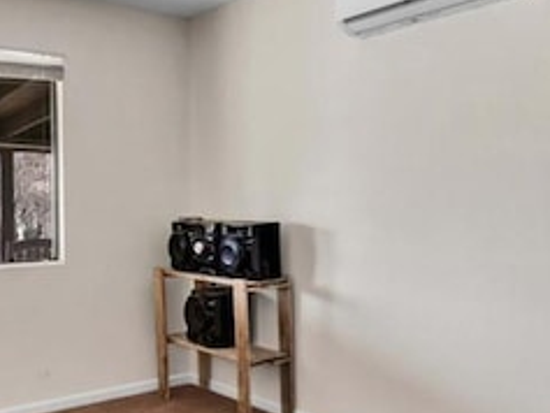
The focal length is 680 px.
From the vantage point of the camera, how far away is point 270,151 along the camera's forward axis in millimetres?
3654

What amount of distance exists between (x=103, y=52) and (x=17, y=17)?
0.53m

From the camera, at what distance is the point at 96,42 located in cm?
366

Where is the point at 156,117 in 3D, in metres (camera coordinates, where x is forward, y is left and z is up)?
(3.95, 0.71, 0.52)

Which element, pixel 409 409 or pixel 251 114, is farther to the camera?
pixel 251 114

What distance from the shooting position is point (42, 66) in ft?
11.4

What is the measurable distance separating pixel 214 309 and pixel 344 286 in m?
0.69

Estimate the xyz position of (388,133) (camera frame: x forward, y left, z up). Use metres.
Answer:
(3.13, -0.46, 0.31)

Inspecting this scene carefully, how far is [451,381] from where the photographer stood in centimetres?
293

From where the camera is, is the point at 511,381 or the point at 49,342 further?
the point at 49,342

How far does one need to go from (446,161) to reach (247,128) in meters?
1.21

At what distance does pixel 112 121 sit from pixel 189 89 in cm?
59

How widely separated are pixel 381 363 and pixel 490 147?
105cm

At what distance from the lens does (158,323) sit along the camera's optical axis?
12.4 ft

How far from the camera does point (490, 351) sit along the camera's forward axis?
9.21 feet

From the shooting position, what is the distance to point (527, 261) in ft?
8.88

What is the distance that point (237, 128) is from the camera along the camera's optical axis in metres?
3.83

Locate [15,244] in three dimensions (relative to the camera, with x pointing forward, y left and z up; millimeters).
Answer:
(3436, 1386, -204)

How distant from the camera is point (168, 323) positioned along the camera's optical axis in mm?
3971

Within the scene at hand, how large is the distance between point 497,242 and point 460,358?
19.4 inches

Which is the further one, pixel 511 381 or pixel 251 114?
pixel 251 114
